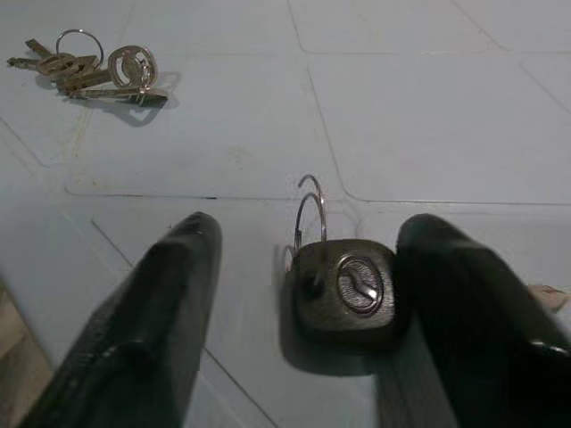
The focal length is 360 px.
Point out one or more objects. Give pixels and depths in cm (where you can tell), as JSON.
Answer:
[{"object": "wire ring", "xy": [310, 209]}, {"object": "black-headed key", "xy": [345, 289], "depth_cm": 8.9}]

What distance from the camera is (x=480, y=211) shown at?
128 millimetres

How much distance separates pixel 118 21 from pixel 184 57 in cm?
6.0

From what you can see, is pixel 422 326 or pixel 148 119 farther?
pixel 148 119

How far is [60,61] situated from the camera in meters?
0.178

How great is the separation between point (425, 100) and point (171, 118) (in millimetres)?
119

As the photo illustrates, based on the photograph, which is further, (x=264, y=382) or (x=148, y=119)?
(x=148, y=119)

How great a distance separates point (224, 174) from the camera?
13.7cm

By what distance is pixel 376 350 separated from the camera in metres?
0.086

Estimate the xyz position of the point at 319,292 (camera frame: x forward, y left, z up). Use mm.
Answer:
(89, -9, -21)

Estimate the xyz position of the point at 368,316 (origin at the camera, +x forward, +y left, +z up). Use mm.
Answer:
(85, -20, -26)

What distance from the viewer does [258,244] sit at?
0.115 m

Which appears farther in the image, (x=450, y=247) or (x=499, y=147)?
(x=499, y=147)

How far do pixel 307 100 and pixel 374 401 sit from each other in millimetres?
128

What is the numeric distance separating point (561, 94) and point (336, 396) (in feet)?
0.609

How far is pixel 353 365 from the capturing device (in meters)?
0.091

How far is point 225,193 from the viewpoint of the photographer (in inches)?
5.15

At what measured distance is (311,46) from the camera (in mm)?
200
